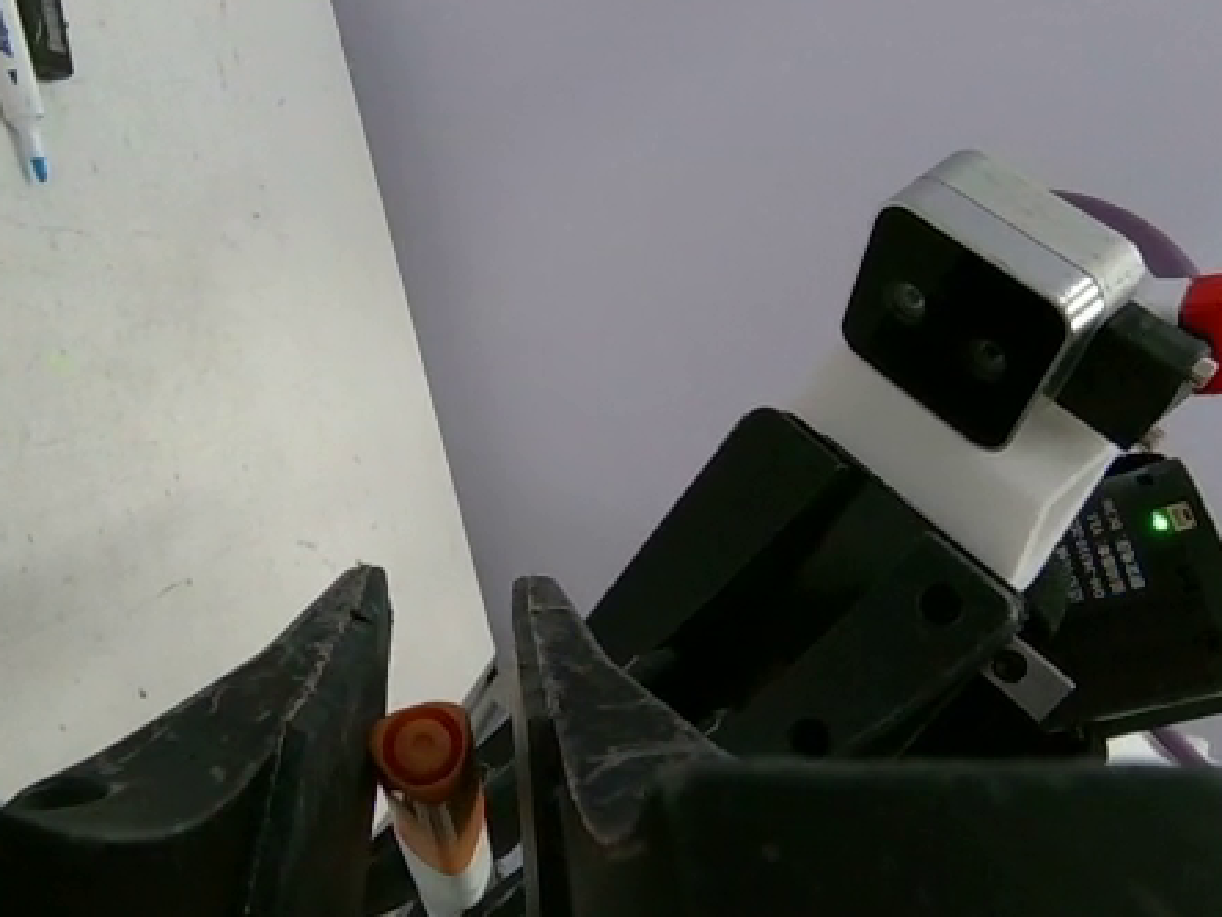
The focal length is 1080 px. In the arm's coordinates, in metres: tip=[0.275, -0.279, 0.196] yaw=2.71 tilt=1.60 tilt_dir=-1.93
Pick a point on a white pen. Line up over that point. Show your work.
White pen: at (9, 64)
Spot straight below the gripper: left of the picture
Error right in the picture ≈ -0.010 m, ignoring height (the point only appears right of the landing spot because of the viewpoint)
Error up in the picture ≈ 0.250 m
Picture right, in the arm's axes = (cos(yaw), sin(yaw)) = (cos(2.71), sin(2.71)) = (-0.908, 0.418)
Picture up, in the arm's axes = (-sin(yaw), cos(yaw)) = (-0.418, -0.908)
Move = error right · picture right + error up · picture up = -0.010 · (-0.908, 0.418) + 0.250 · (-0.418, -0.908) = (-0.095, -0.231) m
Goal = tip + move = (0.275, -0.279) + (-0.095, -0.231) = (0.180, -0.510) m
Length of the move = √((-0.095)² + (-0.231)²) = 0.250 m
Lined up before the move (within 0.02 m)? 0.250 ≥ 0.02, so no
